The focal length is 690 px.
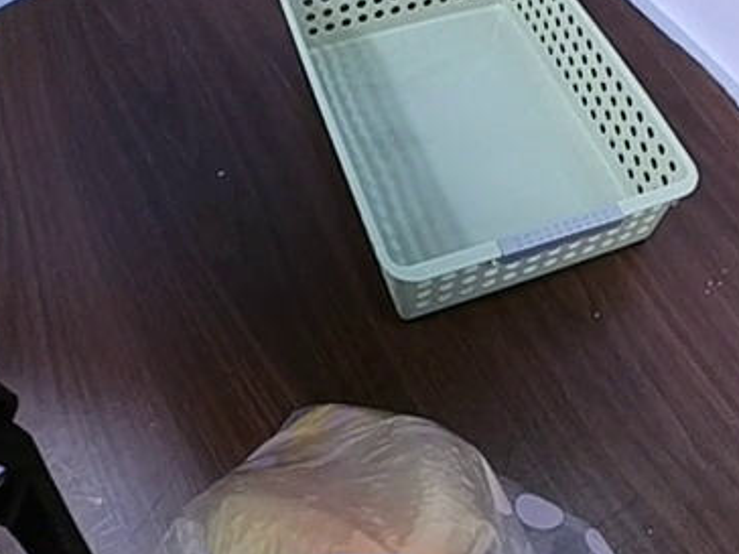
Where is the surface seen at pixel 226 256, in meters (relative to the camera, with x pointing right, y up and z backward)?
(-0.102, 0.014, -0.485)

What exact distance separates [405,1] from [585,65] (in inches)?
6.68

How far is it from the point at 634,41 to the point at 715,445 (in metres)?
0.367

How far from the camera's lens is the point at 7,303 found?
1.577ft

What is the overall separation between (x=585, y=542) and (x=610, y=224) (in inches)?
7.50

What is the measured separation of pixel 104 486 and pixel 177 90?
13.00 inches

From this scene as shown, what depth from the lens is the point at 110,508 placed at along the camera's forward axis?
406 millimetres

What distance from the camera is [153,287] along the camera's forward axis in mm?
478

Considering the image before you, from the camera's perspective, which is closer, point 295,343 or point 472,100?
point 295,343

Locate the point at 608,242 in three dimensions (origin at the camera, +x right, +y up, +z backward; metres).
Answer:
(0.160, 0.023, -0.443)

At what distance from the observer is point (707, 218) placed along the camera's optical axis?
1.565 ft

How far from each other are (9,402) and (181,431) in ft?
0.887

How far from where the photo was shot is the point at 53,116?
1.851ft

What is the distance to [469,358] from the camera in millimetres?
439

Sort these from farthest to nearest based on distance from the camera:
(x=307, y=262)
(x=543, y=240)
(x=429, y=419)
1. (x=307, y=262)
2. (x=429, y=419)
3. (x=543, y=240)

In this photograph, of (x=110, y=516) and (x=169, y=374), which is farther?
(x=169, y=374)

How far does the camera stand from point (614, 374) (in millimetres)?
427

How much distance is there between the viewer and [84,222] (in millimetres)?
508

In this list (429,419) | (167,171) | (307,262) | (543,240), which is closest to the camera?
(543,240)

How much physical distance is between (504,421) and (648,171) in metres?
0.198

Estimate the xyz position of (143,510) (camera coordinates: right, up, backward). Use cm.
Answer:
(-14.6, -14.7, -40.5)

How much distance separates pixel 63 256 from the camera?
496mm
